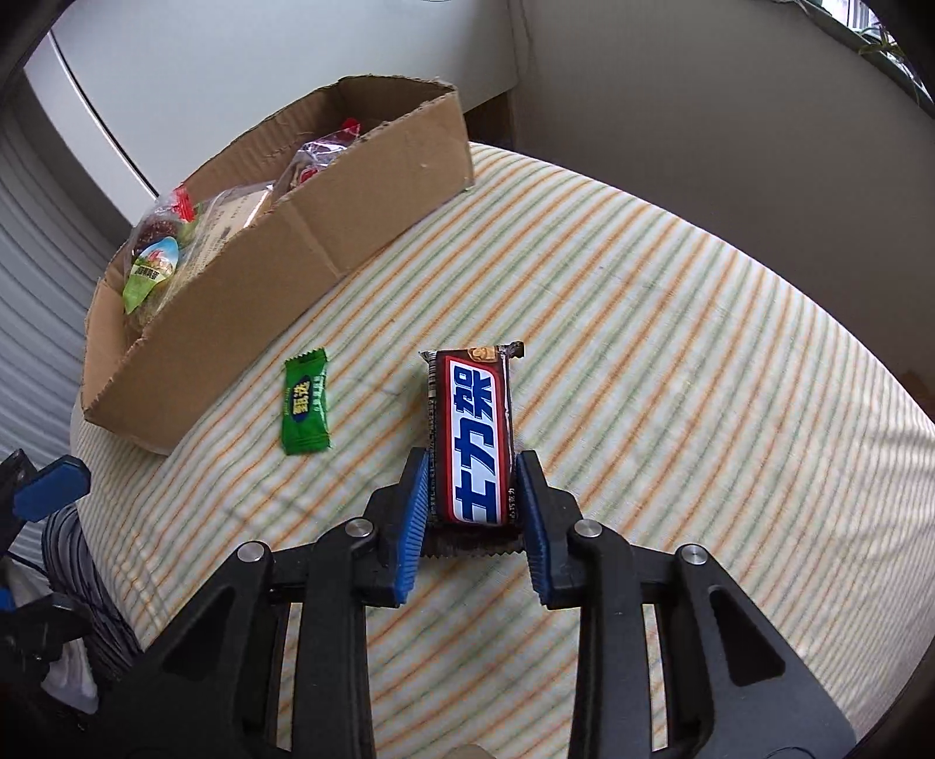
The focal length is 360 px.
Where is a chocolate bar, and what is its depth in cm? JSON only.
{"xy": [472, 517], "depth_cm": 10.0}
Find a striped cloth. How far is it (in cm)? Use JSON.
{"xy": [699, 404], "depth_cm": 12.1}
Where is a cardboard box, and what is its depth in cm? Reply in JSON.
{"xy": [416, 127], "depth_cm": 14.1}
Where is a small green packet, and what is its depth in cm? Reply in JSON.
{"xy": [307, 409], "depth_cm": 14.6}
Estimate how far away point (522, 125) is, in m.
0.630
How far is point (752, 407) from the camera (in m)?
0.114
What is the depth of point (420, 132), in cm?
14.4
